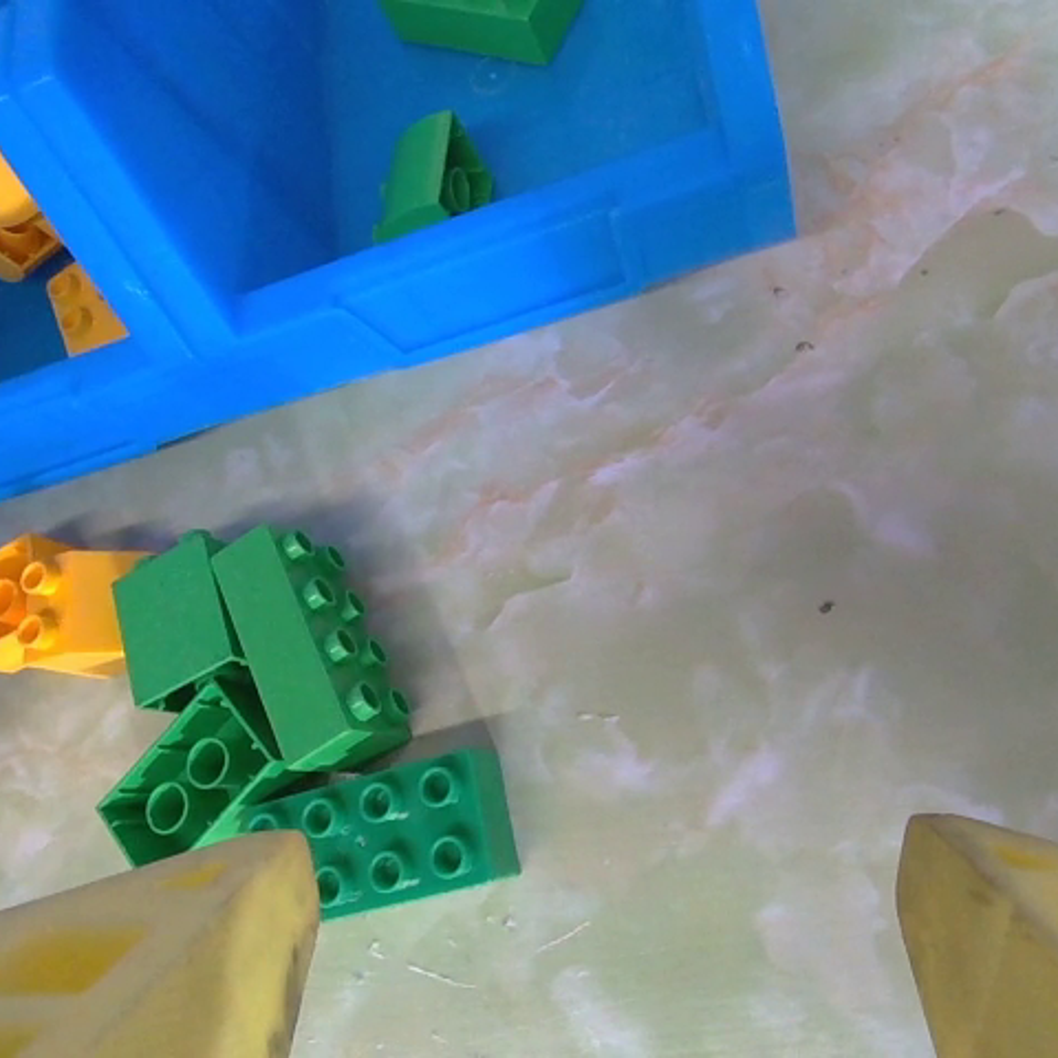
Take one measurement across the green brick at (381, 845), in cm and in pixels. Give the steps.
True size ≈ 3.0 cm
Edge pixels: (364, 776), (395, 903)
Size in the image = √((395 - 364)² + (903 - 776)²) = 131 px
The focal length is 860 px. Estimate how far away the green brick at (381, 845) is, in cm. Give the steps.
Depth = focal length · true size / size in the image = 860 · 3.0 / 131 = 19.7 cm
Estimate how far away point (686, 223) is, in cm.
20.3
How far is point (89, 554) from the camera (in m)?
0.250
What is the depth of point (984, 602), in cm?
20.1
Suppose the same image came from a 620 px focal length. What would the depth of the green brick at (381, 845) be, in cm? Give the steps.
Depth = focal length · true size / size in the image = 620 · 3.0 / 131 = 14.2 cm
